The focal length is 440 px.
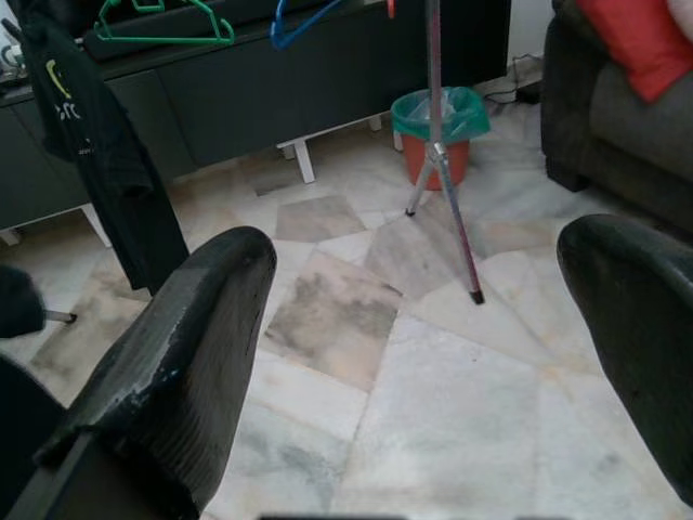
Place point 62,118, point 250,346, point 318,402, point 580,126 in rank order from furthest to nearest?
point 580,126, point 318,402, point 62,118, point 250,346

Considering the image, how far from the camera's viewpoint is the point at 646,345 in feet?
0.246

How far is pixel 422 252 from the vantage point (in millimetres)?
1102

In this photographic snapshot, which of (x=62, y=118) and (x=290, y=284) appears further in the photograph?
(x=290, y=284)

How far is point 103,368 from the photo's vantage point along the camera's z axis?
6.3 cm

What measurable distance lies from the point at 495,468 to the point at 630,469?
7.88 inches

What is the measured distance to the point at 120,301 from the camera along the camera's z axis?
1.145m

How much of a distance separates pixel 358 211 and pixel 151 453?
1.238m

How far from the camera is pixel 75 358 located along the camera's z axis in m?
1.015

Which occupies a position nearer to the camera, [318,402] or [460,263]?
[318,402]

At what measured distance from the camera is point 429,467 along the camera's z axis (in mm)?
722

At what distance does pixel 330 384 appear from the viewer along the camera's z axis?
0.867 m

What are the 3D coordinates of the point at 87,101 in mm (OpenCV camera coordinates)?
(-386, -232, 642)

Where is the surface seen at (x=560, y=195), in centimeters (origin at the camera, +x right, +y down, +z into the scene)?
(58.6, -16.7, 118.3)

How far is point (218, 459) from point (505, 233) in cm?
112.1

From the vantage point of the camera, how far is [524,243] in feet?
3.493

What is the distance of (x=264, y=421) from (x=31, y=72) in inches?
27.78

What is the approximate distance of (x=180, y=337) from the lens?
6.1cm

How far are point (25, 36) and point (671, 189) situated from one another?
3.824 ft

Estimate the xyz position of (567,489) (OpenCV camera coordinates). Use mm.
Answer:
(340, 356, 662)

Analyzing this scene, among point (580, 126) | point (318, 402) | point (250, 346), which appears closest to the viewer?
point (250, 346)

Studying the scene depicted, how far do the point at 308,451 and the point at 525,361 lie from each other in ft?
1.452

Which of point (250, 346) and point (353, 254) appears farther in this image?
point (353, 254)
